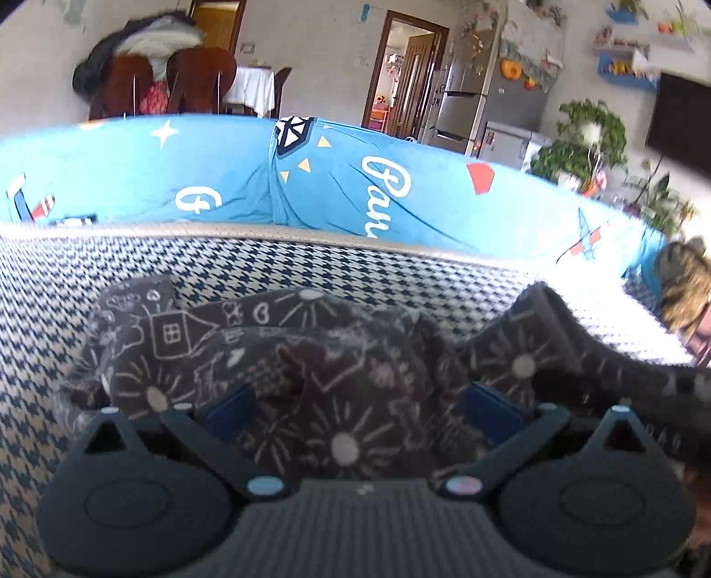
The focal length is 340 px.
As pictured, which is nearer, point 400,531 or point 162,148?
point 400,531

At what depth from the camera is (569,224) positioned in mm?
586

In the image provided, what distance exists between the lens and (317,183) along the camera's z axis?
1.576 ft

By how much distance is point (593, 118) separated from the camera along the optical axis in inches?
50.82

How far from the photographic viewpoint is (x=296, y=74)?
130.75 inches

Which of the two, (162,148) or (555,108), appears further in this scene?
(555,108)

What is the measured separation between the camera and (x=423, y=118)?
292.8 cm

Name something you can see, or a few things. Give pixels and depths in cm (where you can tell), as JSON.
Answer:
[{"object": "blue printed cushion cover", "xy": [339, 186], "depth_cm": 48.8}, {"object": "houndstooth sofa seat", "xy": [402, 277], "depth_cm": 43.9}, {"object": "crumpled dark garment", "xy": [276, 358]}]

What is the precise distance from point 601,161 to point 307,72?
3272 millimetres

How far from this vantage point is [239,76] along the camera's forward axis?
1.502 m

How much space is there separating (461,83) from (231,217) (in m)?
2.437

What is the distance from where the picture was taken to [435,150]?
517mm

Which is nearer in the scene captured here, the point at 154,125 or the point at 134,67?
the point at 154,125

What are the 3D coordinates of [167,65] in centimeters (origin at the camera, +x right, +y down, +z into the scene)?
(-90.0, -108.3, 115.6)

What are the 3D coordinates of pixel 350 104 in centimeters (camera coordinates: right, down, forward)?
(-7.1, -223.0, 364.7)

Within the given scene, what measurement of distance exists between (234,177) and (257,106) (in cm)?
150.9

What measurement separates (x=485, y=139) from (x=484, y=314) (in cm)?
206.2

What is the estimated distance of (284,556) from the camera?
0.129 ft
